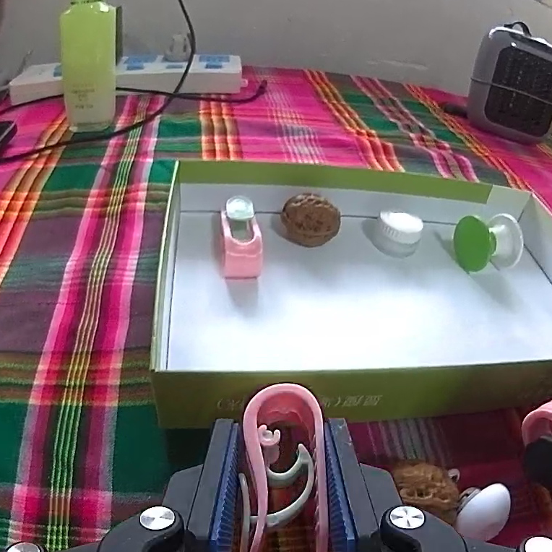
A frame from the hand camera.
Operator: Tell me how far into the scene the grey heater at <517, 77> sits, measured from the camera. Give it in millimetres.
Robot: 396
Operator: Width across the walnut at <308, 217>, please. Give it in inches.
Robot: 1.2
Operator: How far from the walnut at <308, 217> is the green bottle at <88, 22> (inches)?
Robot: 9.6
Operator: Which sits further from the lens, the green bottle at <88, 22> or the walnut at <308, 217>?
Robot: green bottle
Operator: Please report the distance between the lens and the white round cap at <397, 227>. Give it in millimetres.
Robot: 237
